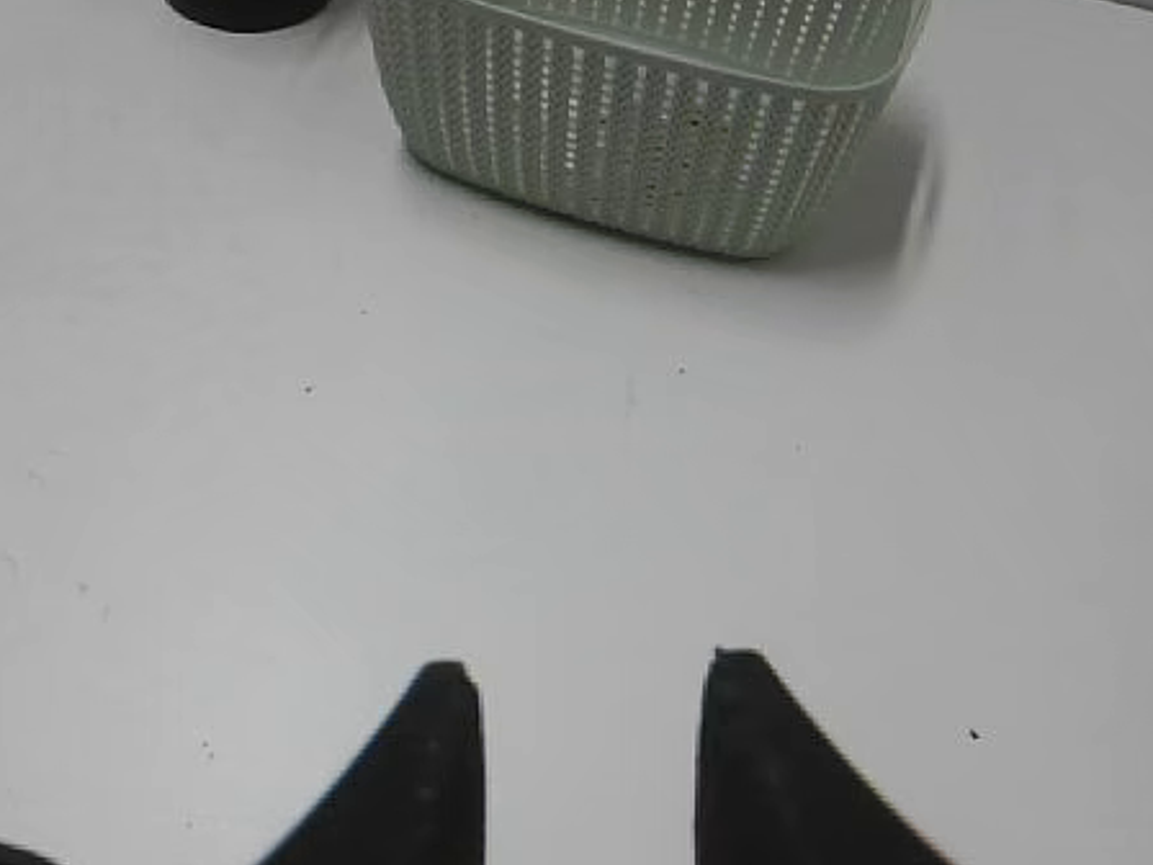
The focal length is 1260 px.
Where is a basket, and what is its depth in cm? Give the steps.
Location: (642, 65)
Opposite edges: (384, 91), (894, 91)
Size in the image = 894 - 384 = 510 px
Real size ~ 18.2 cm
Distance from the camera = focal length * real size / size in the image = 1260 * 18.2 / 510 = 45.0 cm
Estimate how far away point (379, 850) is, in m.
0.08
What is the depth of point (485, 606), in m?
0.39
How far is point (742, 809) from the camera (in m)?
0.10
